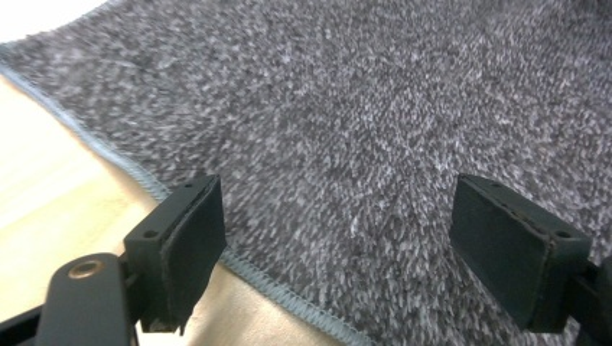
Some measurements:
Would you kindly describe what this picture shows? The picture shows a dark grey, speckled, carpet-like mat with a blue-grey stitched edge lying on a pale surface, with two black gripper fingers in the foreground.
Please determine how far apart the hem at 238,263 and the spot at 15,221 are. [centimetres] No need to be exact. 8 cm
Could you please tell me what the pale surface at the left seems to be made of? It seems to be made of light-coloured wood, or something with a wood-like finish.
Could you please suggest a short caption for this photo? A gripper reaches over a speckled grey mat.
